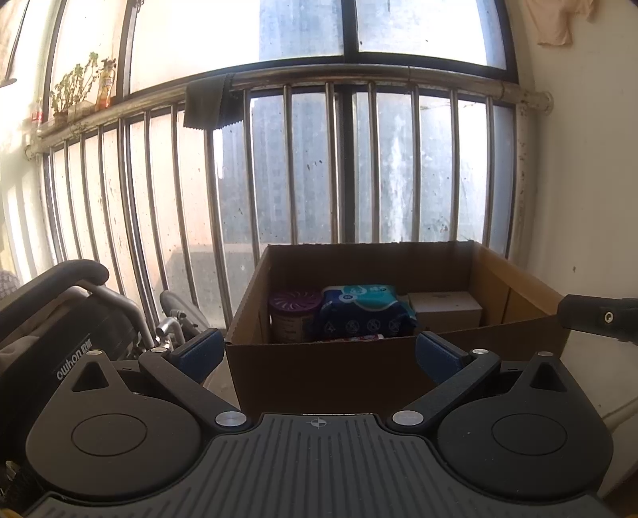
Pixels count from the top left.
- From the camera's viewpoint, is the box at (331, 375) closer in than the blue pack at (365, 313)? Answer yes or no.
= yes
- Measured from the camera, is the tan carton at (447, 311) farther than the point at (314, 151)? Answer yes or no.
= no
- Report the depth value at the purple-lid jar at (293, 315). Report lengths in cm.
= 34.4
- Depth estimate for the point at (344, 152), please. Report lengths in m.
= 0.813
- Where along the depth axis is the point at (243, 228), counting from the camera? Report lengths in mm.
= 876
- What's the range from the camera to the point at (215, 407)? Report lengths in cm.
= 6.2
